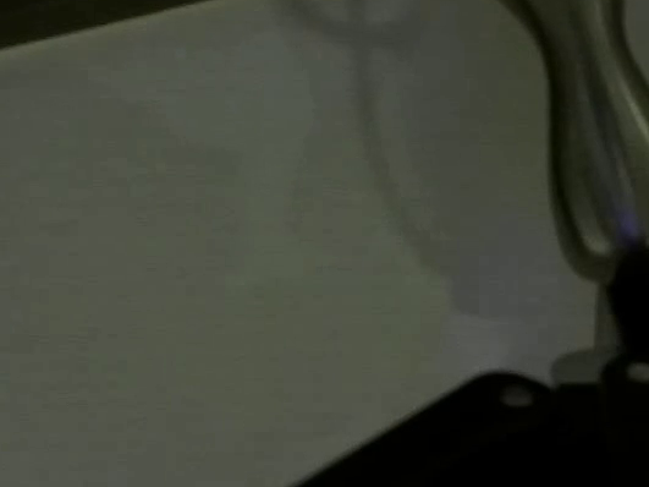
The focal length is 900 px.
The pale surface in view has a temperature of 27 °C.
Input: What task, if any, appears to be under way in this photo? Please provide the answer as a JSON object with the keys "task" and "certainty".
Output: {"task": "unclear; a shiny, curved object is near the dark gripper above a pale surface", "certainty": "low"}
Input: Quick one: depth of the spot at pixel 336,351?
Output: About 31.3 centimetres from the camera.
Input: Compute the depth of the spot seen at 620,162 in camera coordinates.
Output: 16.3 centimetres.
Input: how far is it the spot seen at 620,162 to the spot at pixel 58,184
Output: Around 23.0 centimetres, point to point.
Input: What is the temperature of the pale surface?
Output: The temperature of the pale surface is 27 °C.
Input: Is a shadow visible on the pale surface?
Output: Yes, a shadow is visible on the pale surface.
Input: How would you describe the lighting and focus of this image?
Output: Dim and blurry.
